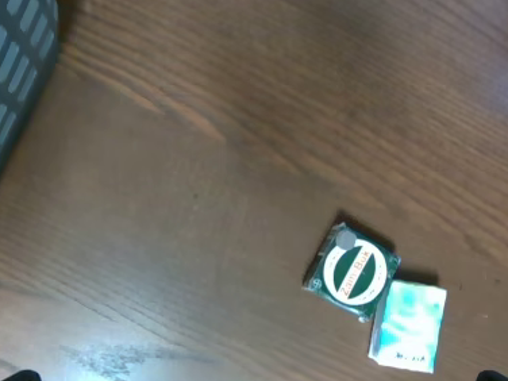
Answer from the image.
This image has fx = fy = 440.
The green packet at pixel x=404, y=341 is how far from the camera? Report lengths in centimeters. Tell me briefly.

The depth of the green packet at pixel x=404, y=341 is 37.7 cm.

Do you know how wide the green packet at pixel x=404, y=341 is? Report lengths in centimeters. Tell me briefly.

Edge to edge, the green packet at pixel x=404, y=341 spans 5.5 cm.

